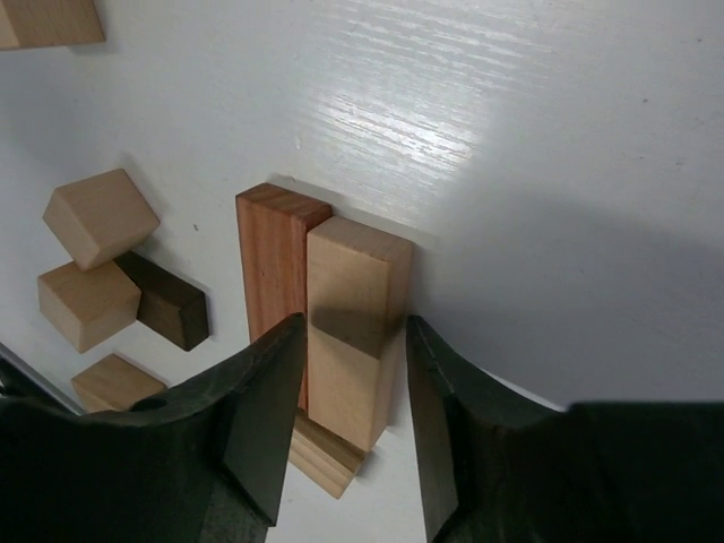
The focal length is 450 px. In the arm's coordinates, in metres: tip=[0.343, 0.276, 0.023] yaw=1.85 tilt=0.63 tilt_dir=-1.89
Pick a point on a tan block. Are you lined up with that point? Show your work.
Tan block: pixel (353, 298)
Going straight down, the gripper lands at: (355, 324)
Error right in the image ≈ 0.003 m
Error up in the image ≈ 0.014 m
Image right, in the arm's axes = (cos(yaw), sin(yaw)) = (cos(1.85), sin(1.85)) = (-0.276, 0.961)
Image up, in the arm's axes = (-sin(yaw), cos(yaw)) = (-0.961, -0.276)
Move = error right · image right + error up · image up = 0.003 · (-0.276, 0.961) + 0.014 · (-0.961, -0.276) = (-0.014, -0.001) m
Goal = tip + move = (0.343, 0.276) + (-0.014, -0.001) = (0.329, 0.275) m
Length of the move = √((-0.014)² + (-0.001)²) = 0.014 m
Lined up (within 0.02 m)? 0.014 < 0.02, so yes
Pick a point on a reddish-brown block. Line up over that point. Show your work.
Reddish-brown block: pixel (268, 272)
Going straight down, the gripper lands at: (355, 324)
Error right in the image ≈ -0.032 m
Error up in the image ≈ 0.013 m
Image right, in the arm's axes = (cos(yaw), sin(yaw)) = (cos(1.85), sin(1.85)) = (-0.276, 0.961)
Image up, in the arm's axes = (-sin(yaw), cos(yaw)) = (-0.961, -0.276)
Move = error right · image right + error up · image up = -0.032 · (-0.276, 0.961) + 0.013 · (-0.961, -0.276) = (-0.004, -0.034) m
Goal = tip + move = (0.343, 0.276) + (-0.004, -0.034) = (0.339, 0.242) m
Length of the move = √((-0.004)² + (-0.034)²) = 0.034 m
Lined up to begin with (within 0.02 m)? 0.034 ≥ 0.02, so no
